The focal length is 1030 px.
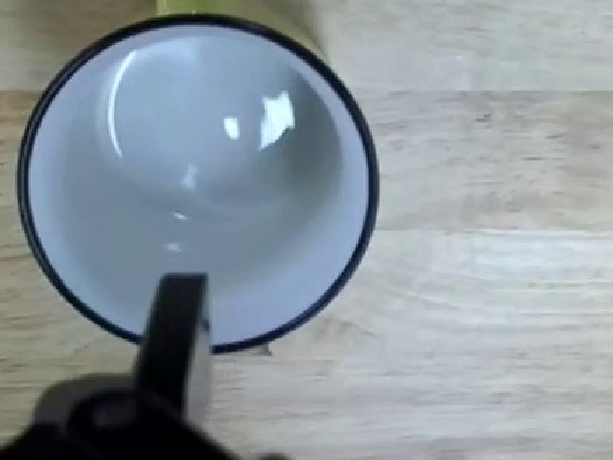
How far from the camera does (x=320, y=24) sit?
344 millimetres

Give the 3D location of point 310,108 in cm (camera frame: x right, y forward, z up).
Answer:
(0.1, 34.0, 4.0)

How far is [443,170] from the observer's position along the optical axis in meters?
0.364

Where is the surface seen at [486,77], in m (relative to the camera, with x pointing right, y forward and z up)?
(0.062, 0.353, 0.053)

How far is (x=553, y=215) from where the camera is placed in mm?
372

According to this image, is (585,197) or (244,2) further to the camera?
(585,197)

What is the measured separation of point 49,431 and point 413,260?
270 millimetres

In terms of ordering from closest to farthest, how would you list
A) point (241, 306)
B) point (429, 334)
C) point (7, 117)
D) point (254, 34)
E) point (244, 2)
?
1. point (254, 34)
2. point (241, 306)
3. point (244, 2)
4. point (7, 117)
5. point (429, 334)

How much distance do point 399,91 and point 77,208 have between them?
0.389 ft

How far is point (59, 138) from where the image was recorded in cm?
28.8

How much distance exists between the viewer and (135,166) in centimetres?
34.5

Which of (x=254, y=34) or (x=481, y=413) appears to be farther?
(x=481, y=413)

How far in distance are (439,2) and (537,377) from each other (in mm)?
150

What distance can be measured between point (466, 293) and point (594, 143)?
7.1cm

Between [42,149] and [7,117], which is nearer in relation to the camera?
[42,149]

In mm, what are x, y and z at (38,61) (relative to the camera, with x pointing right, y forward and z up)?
(-90, 344, 57)

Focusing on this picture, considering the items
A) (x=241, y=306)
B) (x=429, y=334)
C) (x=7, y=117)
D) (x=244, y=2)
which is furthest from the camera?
(x=429, y=334)

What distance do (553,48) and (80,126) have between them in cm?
16.1

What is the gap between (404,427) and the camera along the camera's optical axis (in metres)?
0.402

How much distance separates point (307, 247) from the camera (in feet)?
1.022

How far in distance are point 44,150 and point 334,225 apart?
0.279 feet

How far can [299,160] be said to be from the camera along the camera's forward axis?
348 mm

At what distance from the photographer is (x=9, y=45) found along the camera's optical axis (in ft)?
1.121
